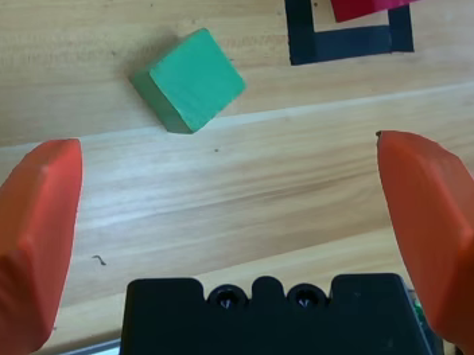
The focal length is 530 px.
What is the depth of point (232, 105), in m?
0.326
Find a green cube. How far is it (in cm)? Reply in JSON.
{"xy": [189, 80], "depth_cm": 27.3}
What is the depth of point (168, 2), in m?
0.312
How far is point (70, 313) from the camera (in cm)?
29.1
